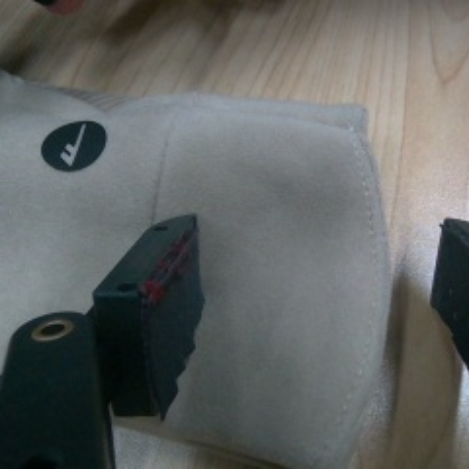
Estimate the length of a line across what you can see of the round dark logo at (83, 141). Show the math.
Actual size ≈ 1.6 cm
Endpoints: (45, 160), (105, 131)
Apparent size = √((105 - 45)² + (160 - 131)²) = 67 px
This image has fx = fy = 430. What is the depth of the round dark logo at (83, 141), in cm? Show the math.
Depth = focal length × actual size / apparent size = 430 × 1.6 / 67 = 10.3 cm
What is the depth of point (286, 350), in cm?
8.5
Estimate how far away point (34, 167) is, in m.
0.102
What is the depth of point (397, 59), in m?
0.147
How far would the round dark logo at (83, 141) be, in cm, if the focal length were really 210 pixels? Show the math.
Depth = focal length × actual size / apparent size = 210 × 1.6 / 67 = 5.0 cm
